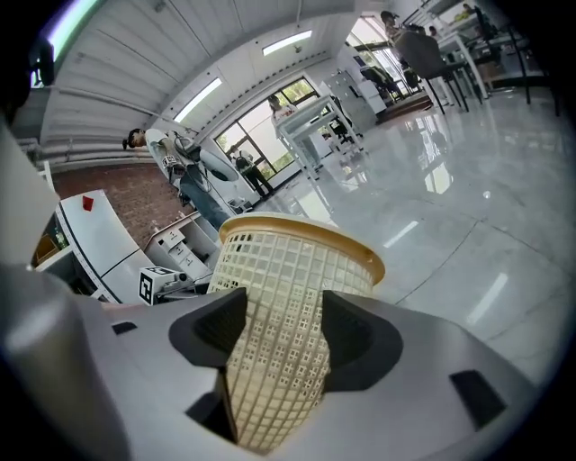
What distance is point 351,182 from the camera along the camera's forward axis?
0.832m

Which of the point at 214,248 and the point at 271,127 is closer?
the point at 214,248

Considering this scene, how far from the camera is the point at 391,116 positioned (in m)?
2.354

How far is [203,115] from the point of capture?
8.995ft

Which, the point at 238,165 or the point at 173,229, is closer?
the point at 173,229

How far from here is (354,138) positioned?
140.3 centimetres

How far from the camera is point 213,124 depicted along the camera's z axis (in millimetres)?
3225

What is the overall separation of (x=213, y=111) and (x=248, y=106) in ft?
3.584

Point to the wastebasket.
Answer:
(279, 333)

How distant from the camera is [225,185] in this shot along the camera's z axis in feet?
12.920

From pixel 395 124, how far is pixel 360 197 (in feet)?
7.466

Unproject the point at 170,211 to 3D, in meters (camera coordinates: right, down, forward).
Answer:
(-2.354, -0.296, 2.299)

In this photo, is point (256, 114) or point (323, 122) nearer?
point (323, 122)

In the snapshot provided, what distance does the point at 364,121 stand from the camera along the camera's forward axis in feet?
9.710

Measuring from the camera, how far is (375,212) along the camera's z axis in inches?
17.73

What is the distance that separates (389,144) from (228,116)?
4282 millimetres

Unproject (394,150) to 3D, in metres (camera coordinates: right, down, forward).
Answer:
(0.814, -0.555, 0.768)

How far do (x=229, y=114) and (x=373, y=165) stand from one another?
4343 millimetres
